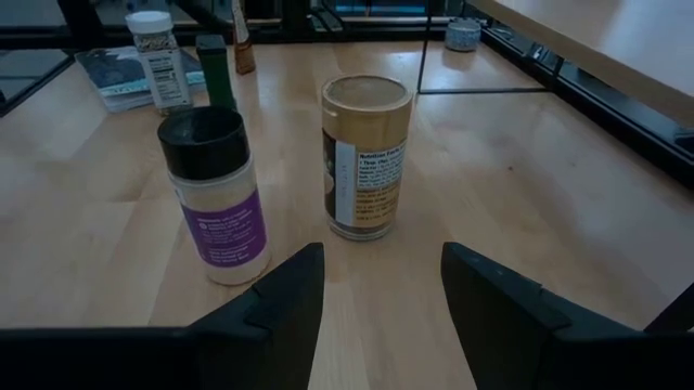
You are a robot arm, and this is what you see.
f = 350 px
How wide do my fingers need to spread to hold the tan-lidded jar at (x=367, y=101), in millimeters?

55 mm

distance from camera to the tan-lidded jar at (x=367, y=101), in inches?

8.9 in

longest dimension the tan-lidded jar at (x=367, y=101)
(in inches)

4.8 in

